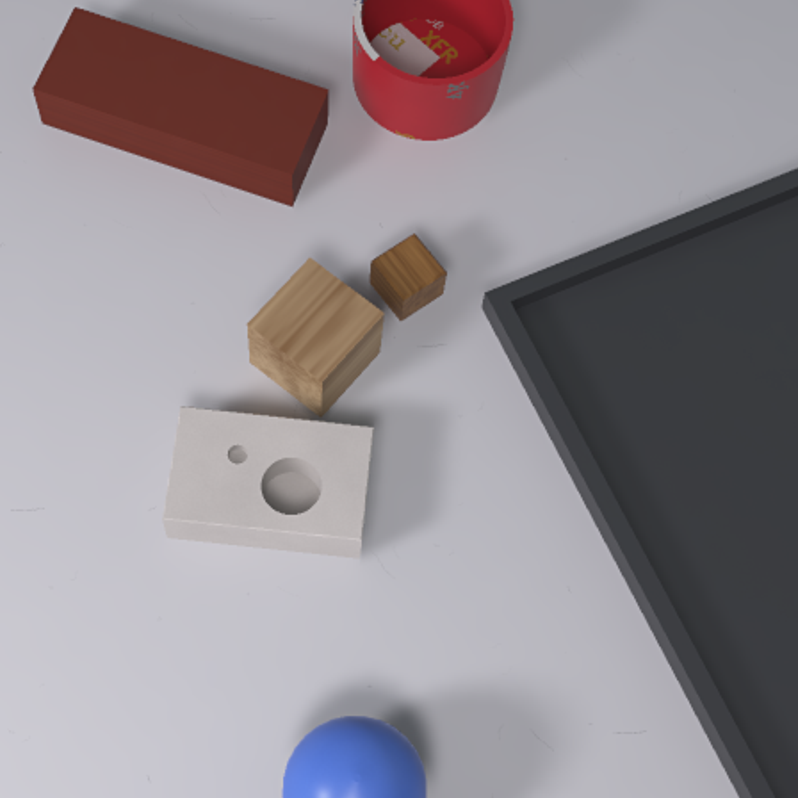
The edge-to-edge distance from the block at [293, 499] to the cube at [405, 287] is 56 mm.
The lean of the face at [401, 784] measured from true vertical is 51°.
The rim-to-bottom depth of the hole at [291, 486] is 17 mm.
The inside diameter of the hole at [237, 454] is 8 mm.
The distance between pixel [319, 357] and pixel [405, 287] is 52 mm.
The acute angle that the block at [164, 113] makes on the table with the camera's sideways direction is 19°.
